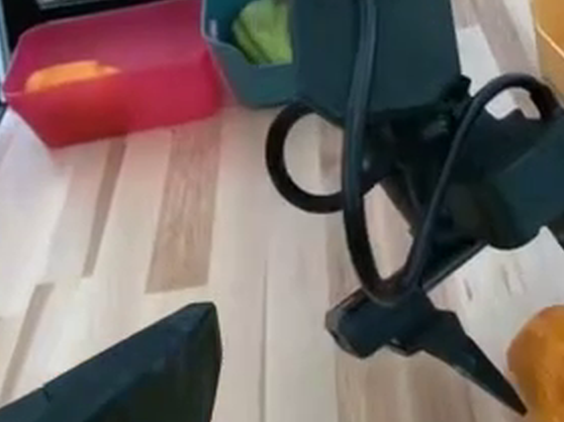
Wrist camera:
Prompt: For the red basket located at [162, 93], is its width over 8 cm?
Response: Yep.

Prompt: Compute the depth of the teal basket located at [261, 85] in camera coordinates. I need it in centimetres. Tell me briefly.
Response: The depth is 59.5 cm.

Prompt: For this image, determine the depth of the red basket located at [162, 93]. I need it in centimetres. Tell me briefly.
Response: 59.0 cm or so.

